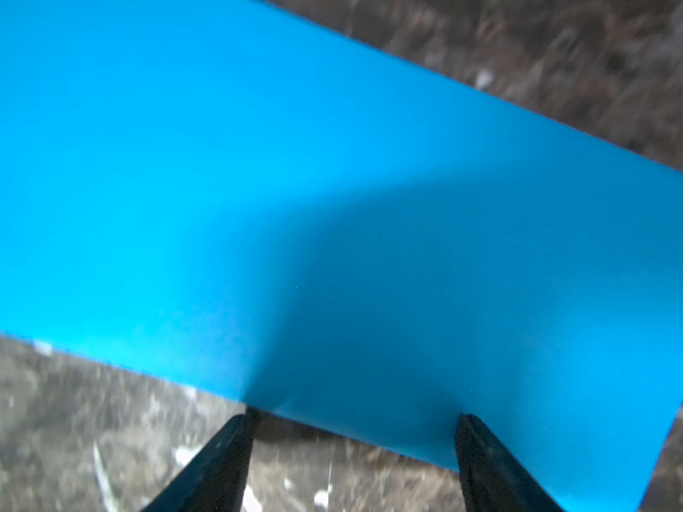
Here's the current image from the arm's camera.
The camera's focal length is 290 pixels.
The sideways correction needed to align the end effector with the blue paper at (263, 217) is 2.6 cm left.
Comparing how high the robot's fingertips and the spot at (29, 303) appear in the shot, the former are lower.
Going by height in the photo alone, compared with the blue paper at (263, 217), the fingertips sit lower.
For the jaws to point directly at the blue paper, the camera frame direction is up.
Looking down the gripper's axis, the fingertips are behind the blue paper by 1.8 cm.
